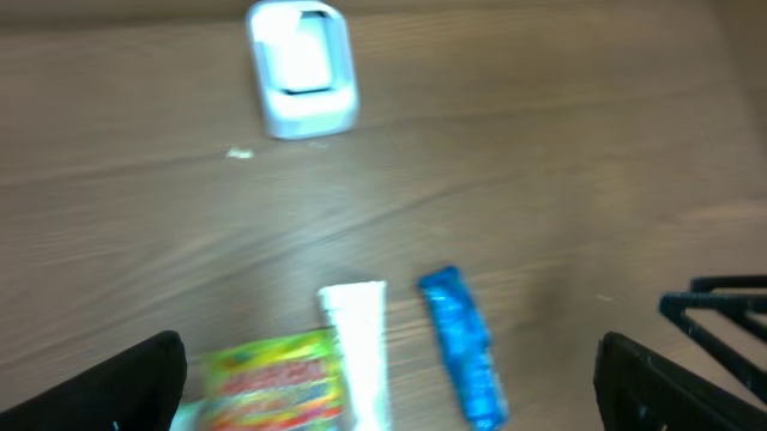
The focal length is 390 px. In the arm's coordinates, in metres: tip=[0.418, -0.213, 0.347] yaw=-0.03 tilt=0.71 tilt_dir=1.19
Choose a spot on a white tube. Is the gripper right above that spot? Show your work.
White tube: at (352, 303)
Where the gripper would land: (291, 310)
Offset right in the picture: about 0.061 m
Offset up in the picture: about 0.009 m
Picture right, in the arm's axes = (cos(yaw), sin(yaw)) = (cos(-0.03), sin(-0.03)) = (1.000, -0.030)
Picture up, in the arm's axes = (-sin(yaw), cos(yaw)) = (0.030, 1.000)
Move = offset right * picture right + offset up * picture up = 0.061 * (1.000, -0.030) + 0.009 * (0.030, 1.000) = (0.061, 0.007) m
Target = tip + move = (0.418, -0.213) + (0.061, 0.007) = (0.479, -0.206) m
Length of the move = sqrt(0.061^2 + 0.007^2) = 0.061 m
Lined up (within 0.02 m)? 0.061 >= 0.02, so no
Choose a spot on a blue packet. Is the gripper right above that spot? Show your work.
Blue packet: at (457, 317)
Where the gripper would land: (291, 310)
Offset right in the picture: about 0.184 m
Offset up in the picture: about -0.006 m
Picture right, in the arm's axes = (cos(yaw), sin(yaw)) = (cos(-0.03), sin(-0.03)) = (1.000, -0.030)
Picture up, in the arm's axes = (-sin(yaw), cos(yaw)) = (0.030, 1.000)
Move = offset right * picture right + offset up * picture up = 0.184 * (1.000, -0.030) + (-0.006) * (0.030, 1.000) = (0.184, -0.012) m
Target = tip + move = (0.418, -0.213) + (0.184, -0.012) = (0.602, -0.225) m
Length of the move = sqrt(0.184^2 + (-0.012)^2) = 0.184 m
Lined up (within 0.02 m)? 0.184 >= 0.02, so no
